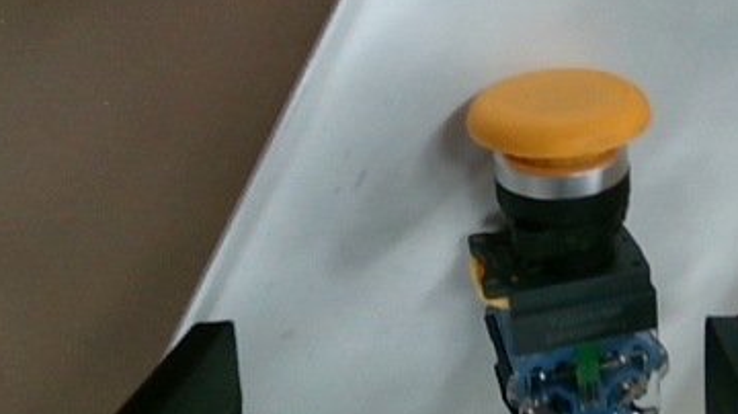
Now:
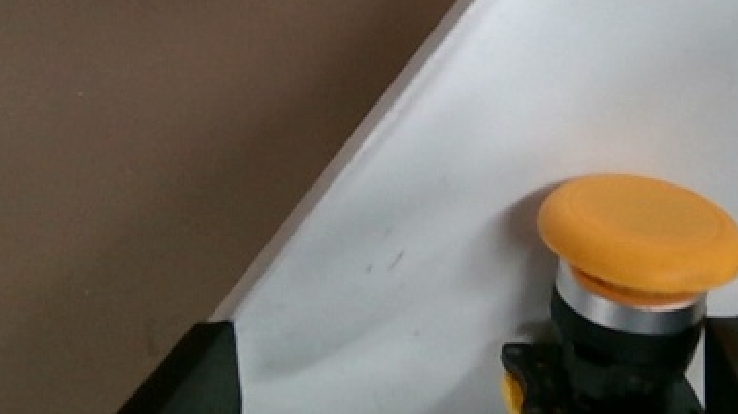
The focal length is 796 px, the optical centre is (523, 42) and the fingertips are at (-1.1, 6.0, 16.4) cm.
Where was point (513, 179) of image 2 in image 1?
[443, 95]
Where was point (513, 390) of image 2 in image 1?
[477, 271]
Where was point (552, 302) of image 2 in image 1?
[496, 192]
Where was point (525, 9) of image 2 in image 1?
out of view
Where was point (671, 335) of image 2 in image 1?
[599, 193]
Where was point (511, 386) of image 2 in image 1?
[475, 268]
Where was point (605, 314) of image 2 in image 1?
[539, 189]
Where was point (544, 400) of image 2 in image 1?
[502, 273]
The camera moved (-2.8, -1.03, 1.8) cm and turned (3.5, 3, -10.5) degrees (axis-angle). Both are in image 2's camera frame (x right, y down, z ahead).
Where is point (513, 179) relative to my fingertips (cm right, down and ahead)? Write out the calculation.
In image 1: (443, 95)
Lens distortion: small
Without the rotation = (443, 95) rotated by (-3.5, -3, 10.5) degrees = (387, 125)
Shift in x = 387 − 513 = -126 px
Pixels from centre = 387 − 523 = -136 px
Depth = (focal length × move right − pixels from centre × move ahead) ÷ shift = (796 × (-2.8) − (-136) × 1.8) ÷ (-126) = (-2228.8 − (-244.8)) ÷ (-126) = -1984 ÷ (-126) = 15.7 cm
Right of the camera = (x − centre x) × depth ÷ focal length = (513 − 523) × 15.7 ÷ 796 = -0.2 cm
Down from the camera = (y − centre y) × depth ÷ focal length = (179 − 42) × 15.7 ÷ 796 = 2.7 cm
From the fingertips = (right, down, depth) − fingertips = (-0.2, 2.7, 15.7) − (-1.1, 6.0, 16.4) = (0.9, -3.3, -0.7) cm
Is that point where the fingertips would close? no
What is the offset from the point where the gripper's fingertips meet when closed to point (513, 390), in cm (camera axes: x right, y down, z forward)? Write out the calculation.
In image 1: (477, 271)
Lens distortion: small
Without the rotation = (477, 271) rotated by (-3.5, -3, 10.5) degrees = (387, 309)
Shift in x = 387 − 513 = -126 px
Pixels from centre = 387 − 523 = -136 px
Depth = (focal length × move right − pixels from centre × move ahead) ÷ shift = (796 × (-2.8) − (-136) × 1.8) ÷ (-126) = (-2228.8 − (-244.8)) ÷ (-126) = -1984 ÷ (-126) = 15.7 cm
Right of the camera = (x − centre x) × depth ÷ focal length = (513 − 523) × 15.7 ÷ 796 = -0.2 cm
Down from the camera = (y − centre y) × depth ÷ focal length = (390 − 42) × 15.7 ÷ 796 = 6.9 cm
From the fingertips = (right, down, depth) − fingertips = (-0.2, 6.9, 15.7) − (-1.1, 6.0, 16.4) = (0.9, 0.9, -0.7) cm
Is that point where the fingertips would close? yes
